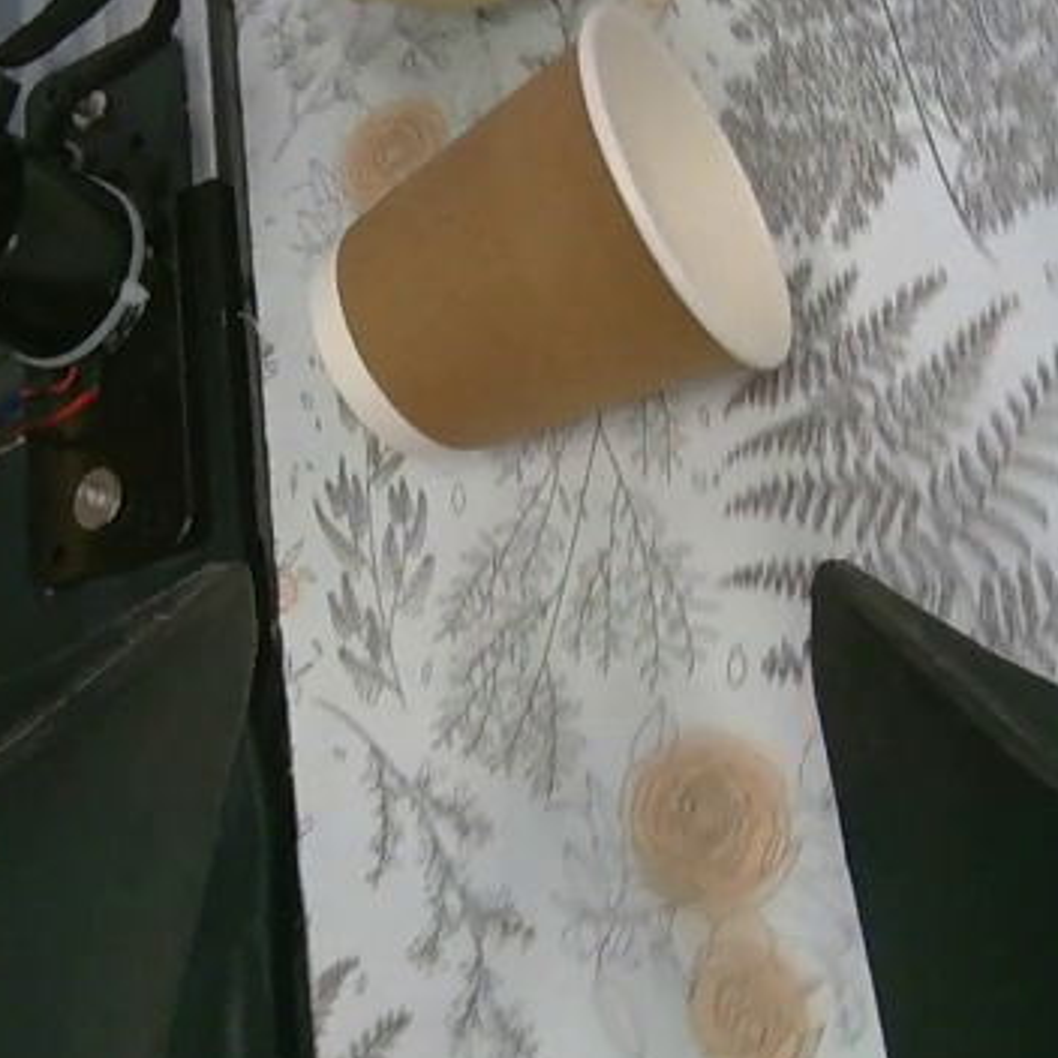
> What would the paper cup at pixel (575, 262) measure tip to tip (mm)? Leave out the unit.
113
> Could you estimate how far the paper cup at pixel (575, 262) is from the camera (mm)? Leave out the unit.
242
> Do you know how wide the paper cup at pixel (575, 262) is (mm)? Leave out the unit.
72
